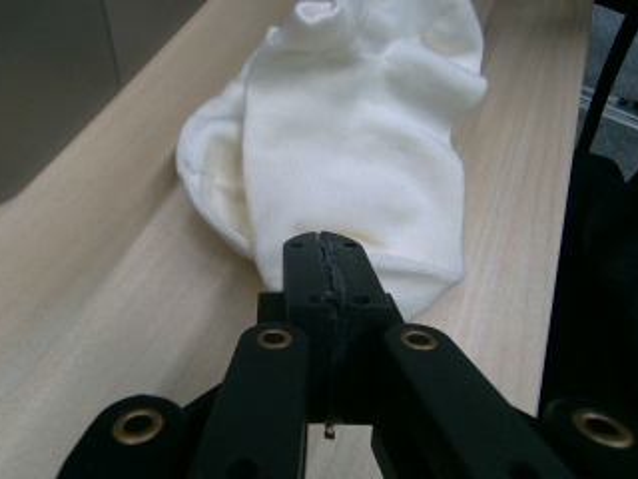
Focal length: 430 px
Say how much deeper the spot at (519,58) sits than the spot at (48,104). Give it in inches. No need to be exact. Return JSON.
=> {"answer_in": 4}
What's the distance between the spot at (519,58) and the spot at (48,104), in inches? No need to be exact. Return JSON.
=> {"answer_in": 9}
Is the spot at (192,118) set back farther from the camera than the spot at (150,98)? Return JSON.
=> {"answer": false}
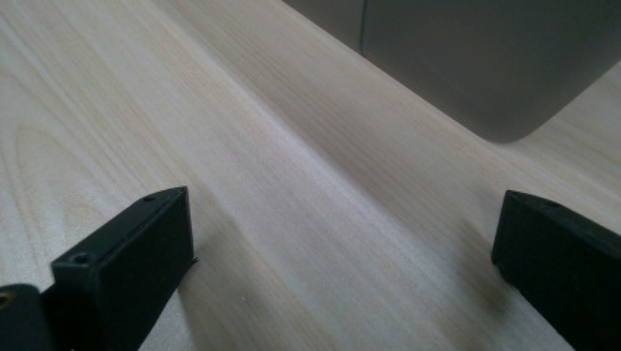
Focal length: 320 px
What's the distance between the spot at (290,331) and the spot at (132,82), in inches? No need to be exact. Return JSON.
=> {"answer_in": 4}
